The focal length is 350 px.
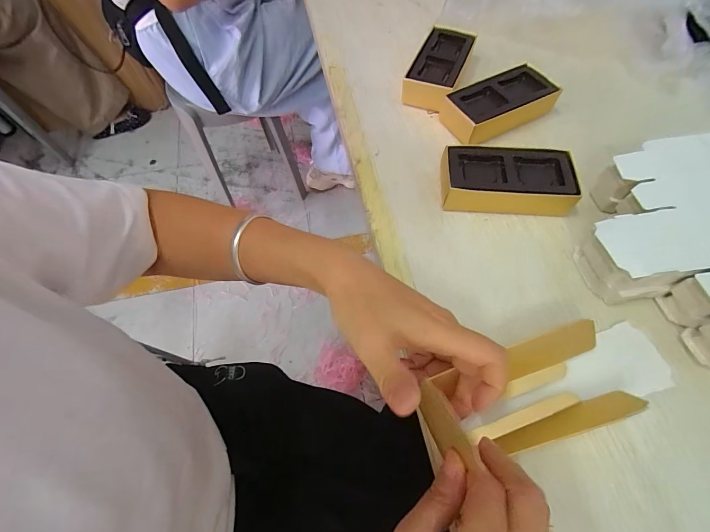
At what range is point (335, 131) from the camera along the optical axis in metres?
0.991

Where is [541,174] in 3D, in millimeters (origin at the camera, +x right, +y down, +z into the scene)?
(169, -83, 316)

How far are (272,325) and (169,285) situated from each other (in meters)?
0.335

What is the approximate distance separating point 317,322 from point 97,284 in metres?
0.817

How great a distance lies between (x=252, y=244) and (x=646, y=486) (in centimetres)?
31.2

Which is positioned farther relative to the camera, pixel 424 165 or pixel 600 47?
pixel 600 47

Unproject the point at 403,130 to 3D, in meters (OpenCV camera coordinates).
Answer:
(0.055, -0.152, 0.393)

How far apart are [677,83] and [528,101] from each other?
7.74 inches

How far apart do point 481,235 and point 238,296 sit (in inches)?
35.19

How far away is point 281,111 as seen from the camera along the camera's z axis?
2.839ft

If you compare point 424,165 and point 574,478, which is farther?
point 424,165

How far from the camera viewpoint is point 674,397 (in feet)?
0.820

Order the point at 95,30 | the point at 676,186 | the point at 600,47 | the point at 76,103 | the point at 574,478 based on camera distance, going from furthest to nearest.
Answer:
the point at 76,103 > the point at 95,30 > the point at 600,47 > the point at 676,186 > the point at 574,478

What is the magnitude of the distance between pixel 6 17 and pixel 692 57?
61.19 inches

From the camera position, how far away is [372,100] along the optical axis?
0.409m

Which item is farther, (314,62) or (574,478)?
(314,62)

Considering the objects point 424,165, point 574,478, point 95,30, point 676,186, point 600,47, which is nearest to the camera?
point 574,478

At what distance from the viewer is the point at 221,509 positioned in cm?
29.8

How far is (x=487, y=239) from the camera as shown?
0.320m

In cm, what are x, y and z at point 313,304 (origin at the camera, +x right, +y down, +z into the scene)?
(-12.5, 11.6, 105.0)

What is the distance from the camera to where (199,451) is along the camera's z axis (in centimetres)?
28.8

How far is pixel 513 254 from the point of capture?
0.311 m

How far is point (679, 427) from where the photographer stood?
241mm
